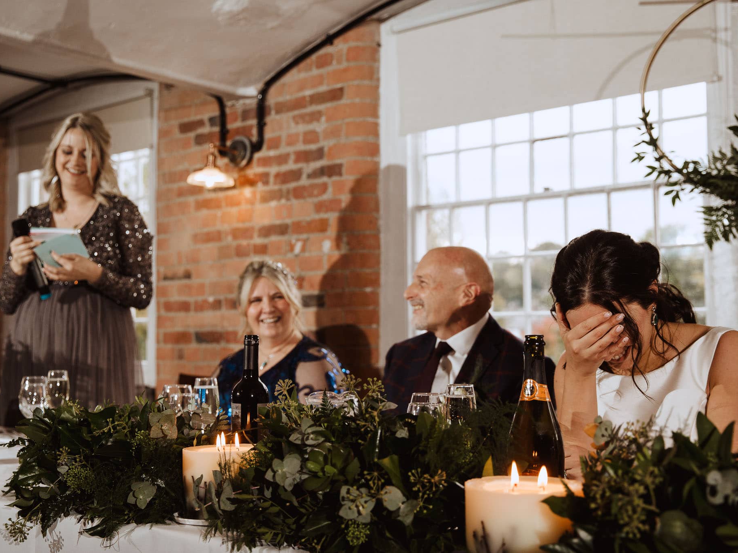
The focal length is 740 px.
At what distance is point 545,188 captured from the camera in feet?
10.9

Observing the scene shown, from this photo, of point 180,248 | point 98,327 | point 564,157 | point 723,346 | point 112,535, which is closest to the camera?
point 112,535

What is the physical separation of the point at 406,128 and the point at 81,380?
185 centimetres

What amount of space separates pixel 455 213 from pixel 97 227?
65.3 inches

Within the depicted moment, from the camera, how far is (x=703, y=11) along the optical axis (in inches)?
111

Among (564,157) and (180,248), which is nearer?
(564,157)

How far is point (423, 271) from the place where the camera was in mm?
2566

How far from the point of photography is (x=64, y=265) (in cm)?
250

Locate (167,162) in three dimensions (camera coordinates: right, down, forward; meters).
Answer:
(-1.17, -0.66, 4.28)

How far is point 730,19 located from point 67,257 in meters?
2.58

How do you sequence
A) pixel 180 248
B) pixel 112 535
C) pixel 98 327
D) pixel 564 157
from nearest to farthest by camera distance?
pixel 112 535 < pixel 98 327 < pixel 564 157 < pixel 180 248

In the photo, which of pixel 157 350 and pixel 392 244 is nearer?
pixel 392 244

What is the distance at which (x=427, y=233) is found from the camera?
11.9 feet

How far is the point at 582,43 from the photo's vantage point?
3.04 metres

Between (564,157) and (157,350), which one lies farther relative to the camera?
(157,350)

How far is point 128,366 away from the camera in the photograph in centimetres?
282

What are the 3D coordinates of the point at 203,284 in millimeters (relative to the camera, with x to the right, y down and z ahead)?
(-914, 43, 4082)

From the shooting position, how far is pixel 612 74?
9.75 ft

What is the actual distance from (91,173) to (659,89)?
2202 millimetres

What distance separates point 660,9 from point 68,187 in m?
2.36

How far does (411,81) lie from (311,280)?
3.54 feet

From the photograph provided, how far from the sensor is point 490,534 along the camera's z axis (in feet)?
2.41

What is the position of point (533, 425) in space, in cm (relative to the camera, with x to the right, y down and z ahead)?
(23, 21, 104)
